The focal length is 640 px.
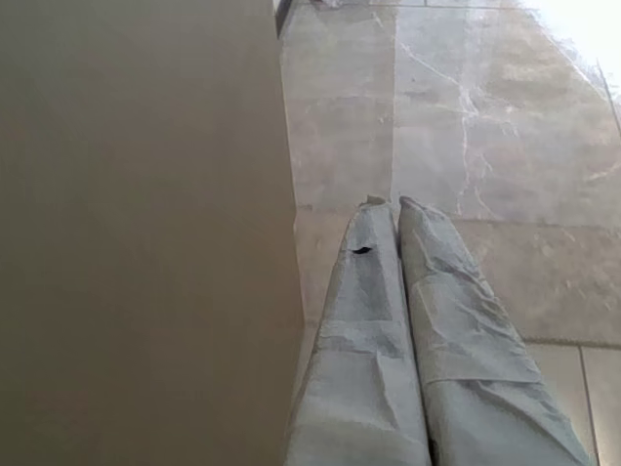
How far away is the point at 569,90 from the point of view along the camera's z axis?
4.525 ft

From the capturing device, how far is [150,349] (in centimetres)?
37.5

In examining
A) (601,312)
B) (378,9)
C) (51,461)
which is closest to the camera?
(51,461)

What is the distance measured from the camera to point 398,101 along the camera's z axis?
1384 mm

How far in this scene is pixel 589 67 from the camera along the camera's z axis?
1440 millimetres

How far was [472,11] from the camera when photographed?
5.457ft

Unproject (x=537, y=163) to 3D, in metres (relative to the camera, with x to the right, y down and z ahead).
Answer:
(0.434, -0.132, 1.205)

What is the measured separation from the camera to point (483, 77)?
1.431 metres

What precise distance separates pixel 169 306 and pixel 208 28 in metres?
0.198

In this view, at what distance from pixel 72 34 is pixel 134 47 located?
0.206ft

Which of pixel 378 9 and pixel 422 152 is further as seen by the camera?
pixel 378 9

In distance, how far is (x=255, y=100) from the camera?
1.989 ft

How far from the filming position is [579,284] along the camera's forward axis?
0.987 metres

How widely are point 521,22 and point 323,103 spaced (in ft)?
1.985

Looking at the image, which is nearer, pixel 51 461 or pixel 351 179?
pixel 51 461

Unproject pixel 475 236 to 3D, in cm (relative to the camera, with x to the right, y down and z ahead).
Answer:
(28.2, 0.8, 108.4)

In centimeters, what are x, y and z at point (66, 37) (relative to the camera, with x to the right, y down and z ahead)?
(-10.0, -8.0, 27.0)

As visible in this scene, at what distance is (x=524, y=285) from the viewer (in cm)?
99.1

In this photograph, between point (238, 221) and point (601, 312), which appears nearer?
point (238, 221)

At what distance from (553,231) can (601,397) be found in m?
0.326

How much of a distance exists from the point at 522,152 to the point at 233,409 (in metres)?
0.877

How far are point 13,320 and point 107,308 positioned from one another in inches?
3.07

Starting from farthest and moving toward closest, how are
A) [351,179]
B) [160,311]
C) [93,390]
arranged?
[351,179]
[160,311]
[93,390]
